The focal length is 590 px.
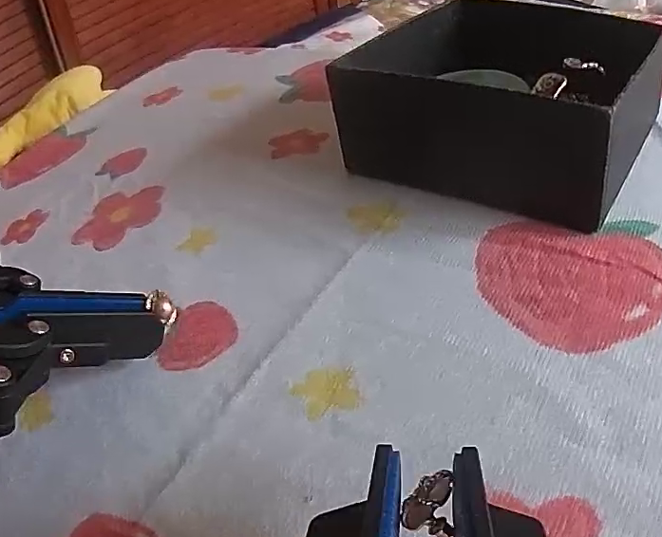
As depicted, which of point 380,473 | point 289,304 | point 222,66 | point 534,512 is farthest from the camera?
point 222,66

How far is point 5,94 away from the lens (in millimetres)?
836

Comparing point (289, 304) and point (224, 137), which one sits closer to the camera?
point (289, 304)

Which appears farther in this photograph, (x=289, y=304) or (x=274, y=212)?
(x=274, y=212)

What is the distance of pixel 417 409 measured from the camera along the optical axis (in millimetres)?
172

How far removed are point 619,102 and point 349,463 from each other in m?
0.154

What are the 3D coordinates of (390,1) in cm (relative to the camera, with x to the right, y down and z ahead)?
(12.5, -65.8, 132.9)

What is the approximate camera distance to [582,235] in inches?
8.59

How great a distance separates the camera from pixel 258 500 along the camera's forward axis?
158 millimetres

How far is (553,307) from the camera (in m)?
0.192

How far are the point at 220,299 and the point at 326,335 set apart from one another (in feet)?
0.168

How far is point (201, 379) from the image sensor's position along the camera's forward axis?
0.653 feet

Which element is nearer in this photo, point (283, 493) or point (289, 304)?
point (283, 493)

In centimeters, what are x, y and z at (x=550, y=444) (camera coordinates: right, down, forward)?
(6.2, 5.0, 15.2)

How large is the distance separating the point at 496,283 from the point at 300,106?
0.206 meters

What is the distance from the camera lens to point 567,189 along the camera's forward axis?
0.695 ft

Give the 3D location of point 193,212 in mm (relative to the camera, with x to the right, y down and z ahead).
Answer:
(-69, -29, 287)

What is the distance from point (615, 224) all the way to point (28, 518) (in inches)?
9.82

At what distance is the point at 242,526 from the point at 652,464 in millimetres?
118

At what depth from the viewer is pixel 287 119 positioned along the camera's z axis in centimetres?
35.0

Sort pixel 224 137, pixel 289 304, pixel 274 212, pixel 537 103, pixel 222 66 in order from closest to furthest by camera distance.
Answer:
pixel 537 103 < pixel 289 304 < pixel 274 212 < pixel 224 137 < pixel 222 66

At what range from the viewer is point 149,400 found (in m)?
0.196

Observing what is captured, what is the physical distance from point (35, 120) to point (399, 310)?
0.610 meters
